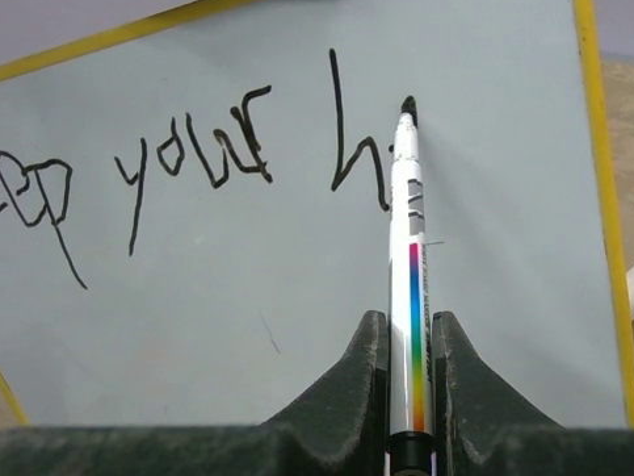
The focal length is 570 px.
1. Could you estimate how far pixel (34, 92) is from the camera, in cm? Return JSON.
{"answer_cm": 27.3}
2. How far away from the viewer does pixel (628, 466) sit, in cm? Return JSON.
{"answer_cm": 3.0}
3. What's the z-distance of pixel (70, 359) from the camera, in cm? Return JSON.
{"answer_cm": 33.0}
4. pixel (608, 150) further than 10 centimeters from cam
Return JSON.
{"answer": true}
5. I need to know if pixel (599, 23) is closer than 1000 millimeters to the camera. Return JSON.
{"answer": true}
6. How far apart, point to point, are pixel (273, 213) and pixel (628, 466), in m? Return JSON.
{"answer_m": 0.222}
